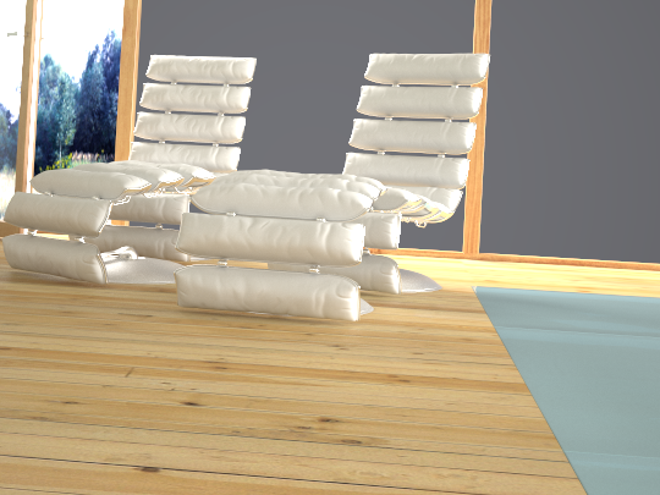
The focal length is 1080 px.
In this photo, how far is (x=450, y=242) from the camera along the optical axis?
225 inches

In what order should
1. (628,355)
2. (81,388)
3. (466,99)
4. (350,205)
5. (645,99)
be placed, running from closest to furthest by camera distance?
(81,388) < (628,355) < (350,205) < (466,99) < (645,99)

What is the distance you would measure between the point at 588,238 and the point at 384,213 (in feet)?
6.81

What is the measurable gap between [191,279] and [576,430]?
148cm

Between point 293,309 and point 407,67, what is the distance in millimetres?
1776

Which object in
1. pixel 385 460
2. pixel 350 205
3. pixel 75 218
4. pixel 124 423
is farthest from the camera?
pixel 75 218

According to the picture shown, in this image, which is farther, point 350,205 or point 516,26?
point 516,26

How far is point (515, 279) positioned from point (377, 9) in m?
1.72

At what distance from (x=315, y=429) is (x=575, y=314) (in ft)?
6.45

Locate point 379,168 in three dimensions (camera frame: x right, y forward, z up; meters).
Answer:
(0.21, 4.55, 0.33)

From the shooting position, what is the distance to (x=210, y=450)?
1822 millimetres

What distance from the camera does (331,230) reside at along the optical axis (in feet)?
10.5

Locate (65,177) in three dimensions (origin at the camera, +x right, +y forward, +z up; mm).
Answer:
(-981, 3994, 258)

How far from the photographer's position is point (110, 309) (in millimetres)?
3277

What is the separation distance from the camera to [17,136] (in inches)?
206

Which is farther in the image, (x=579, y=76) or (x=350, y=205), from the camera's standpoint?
(x=579, y=76)

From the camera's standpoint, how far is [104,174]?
12.7 ft

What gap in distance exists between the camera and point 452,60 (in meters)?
4.55

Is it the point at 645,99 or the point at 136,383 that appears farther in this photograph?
the point at 645,99

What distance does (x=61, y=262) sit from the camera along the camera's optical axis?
380 cm

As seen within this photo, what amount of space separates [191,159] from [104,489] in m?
3.70

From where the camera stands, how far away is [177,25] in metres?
5.73

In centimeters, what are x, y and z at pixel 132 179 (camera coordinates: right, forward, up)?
(-70, 382, 24)
